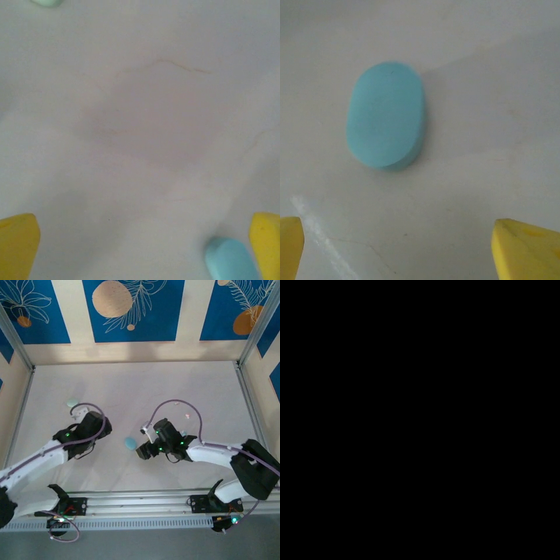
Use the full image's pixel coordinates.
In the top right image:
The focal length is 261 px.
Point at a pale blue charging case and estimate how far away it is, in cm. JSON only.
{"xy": [385, 115], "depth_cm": 13.6}
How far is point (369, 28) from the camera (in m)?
0.18
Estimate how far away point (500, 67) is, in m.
0.15
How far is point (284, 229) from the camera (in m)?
0.08
